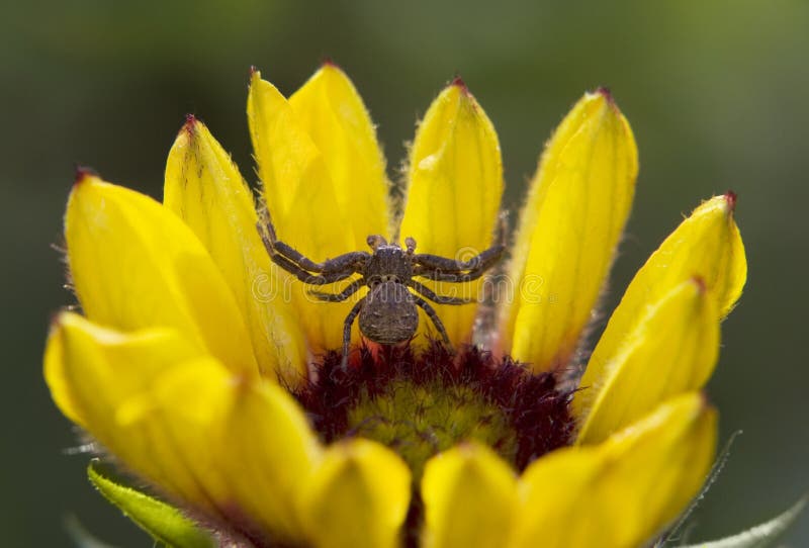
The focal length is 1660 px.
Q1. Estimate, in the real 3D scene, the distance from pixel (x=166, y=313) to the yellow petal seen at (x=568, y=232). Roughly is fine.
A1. 1 inch

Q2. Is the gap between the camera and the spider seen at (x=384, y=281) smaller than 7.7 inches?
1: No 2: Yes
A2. 2

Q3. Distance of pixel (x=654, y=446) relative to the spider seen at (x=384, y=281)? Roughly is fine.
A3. 1 inch

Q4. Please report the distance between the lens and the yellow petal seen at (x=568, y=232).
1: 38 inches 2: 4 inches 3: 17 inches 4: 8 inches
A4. 2

